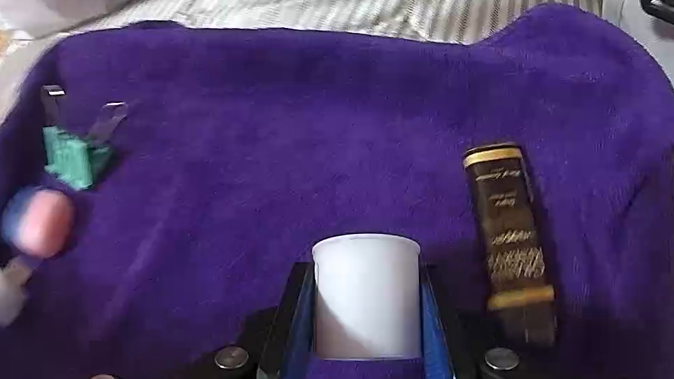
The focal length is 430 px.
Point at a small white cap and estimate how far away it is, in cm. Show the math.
Position in the image: (365, 293)
Opposite edges: (367, 233), (367, 361)
Apparent span = 361 − 233 = 128 px
Actual span ≈ 3.2 cm
Distance from the camera = focal length × actual span ÷ apparent span = 430 × 3.2 ÷ 128 = 10.8 cm
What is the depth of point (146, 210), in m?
0.181
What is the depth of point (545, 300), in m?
0.130
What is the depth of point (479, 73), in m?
0.160
